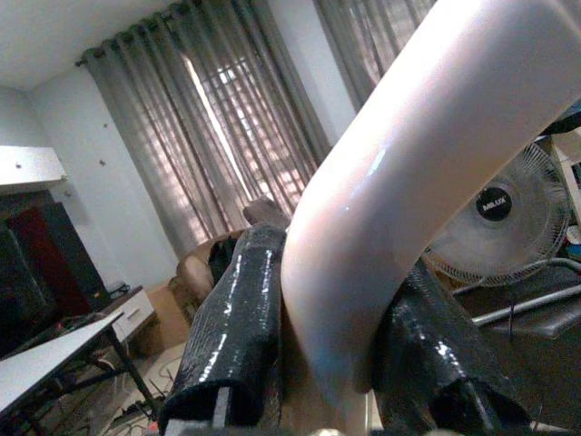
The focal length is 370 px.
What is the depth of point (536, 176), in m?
1.002
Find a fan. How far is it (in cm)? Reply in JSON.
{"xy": [496, 226], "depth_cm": 100.2}
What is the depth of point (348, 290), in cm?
6.3
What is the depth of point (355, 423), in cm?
6.9
